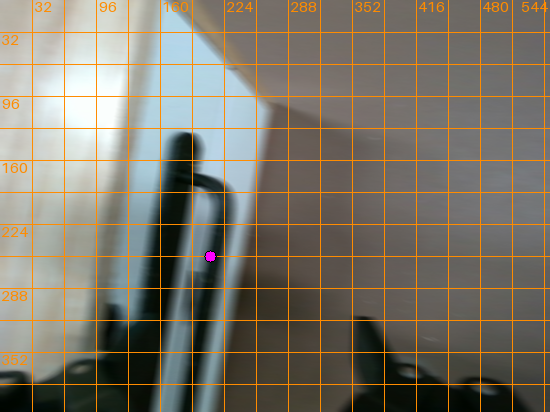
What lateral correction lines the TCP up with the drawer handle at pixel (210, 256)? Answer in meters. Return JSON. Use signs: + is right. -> {"right_m": -0.025}
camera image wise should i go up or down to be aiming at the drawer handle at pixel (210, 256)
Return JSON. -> {"answer": "up"}
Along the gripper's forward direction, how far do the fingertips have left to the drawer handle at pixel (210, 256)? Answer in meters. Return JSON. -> {"answer_m": 0.015}
